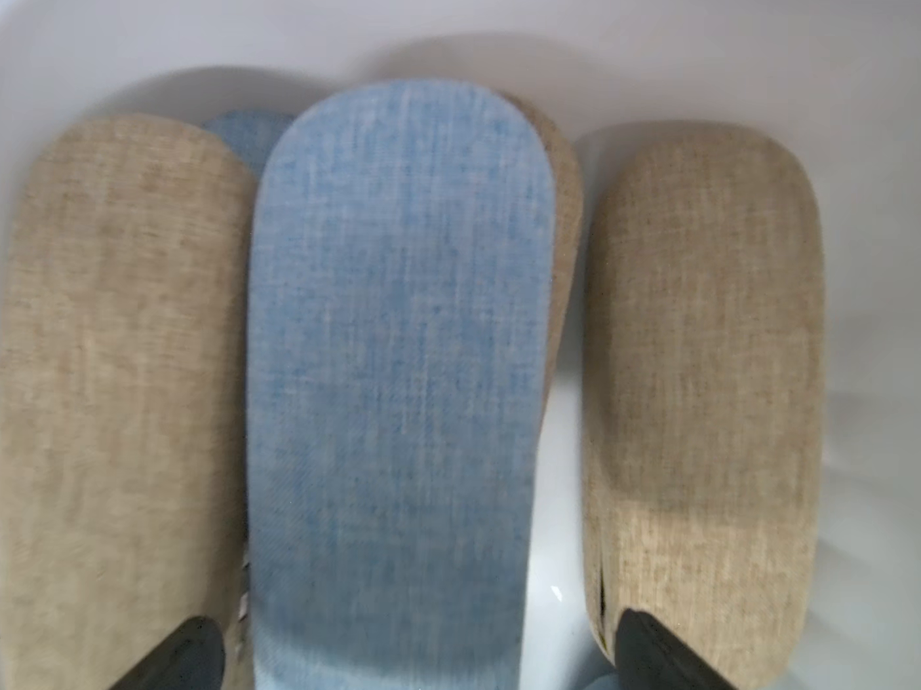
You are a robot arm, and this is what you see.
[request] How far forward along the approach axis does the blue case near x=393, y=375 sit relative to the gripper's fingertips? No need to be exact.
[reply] It's 8 millimetres.
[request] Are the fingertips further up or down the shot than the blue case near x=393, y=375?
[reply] The fingertips are further down in the shot.
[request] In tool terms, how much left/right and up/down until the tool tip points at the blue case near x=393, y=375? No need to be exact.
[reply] About 5 millimetres left and 55 millimetres up.
